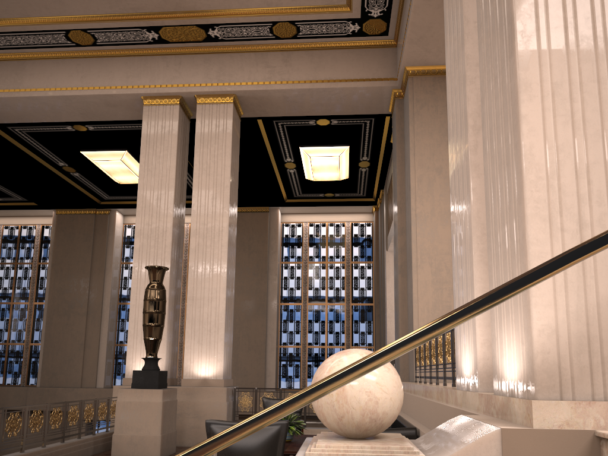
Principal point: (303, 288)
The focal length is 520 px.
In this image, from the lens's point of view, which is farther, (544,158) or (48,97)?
(48,97)

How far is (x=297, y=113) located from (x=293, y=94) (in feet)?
2.30

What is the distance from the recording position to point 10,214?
17.5 m

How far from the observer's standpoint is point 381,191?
14.8m

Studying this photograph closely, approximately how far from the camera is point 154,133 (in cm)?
984

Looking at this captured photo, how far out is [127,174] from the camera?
1376 cm

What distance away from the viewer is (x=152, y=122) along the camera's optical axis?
987 centimetres

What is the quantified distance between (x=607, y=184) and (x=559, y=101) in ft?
1.58

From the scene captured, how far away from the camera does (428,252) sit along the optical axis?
328 inches

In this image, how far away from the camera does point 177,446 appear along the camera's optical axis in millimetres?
8530

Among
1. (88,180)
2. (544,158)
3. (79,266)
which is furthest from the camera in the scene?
(79,266)

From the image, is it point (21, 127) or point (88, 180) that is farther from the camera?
point (88, 180)

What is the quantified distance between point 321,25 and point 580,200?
25.9 feet

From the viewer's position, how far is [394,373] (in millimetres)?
2751

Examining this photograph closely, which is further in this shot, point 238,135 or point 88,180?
point 88,180

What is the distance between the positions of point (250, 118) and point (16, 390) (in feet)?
37.1

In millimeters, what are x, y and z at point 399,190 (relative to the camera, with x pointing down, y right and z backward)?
(-1723, 1690, -9277)

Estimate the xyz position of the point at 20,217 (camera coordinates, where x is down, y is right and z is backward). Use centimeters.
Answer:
(-240, -960, -1770)

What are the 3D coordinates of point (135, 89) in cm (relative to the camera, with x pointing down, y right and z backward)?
(-373, -317, -982)

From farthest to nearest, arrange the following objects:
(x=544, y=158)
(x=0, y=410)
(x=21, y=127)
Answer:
(x=21, y=127) > (x=0, y=410) > (x=544, y=158)

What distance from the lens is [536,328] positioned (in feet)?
8.07

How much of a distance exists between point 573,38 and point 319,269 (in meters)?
14.0

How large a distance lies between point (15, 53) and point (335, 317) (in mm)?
10591
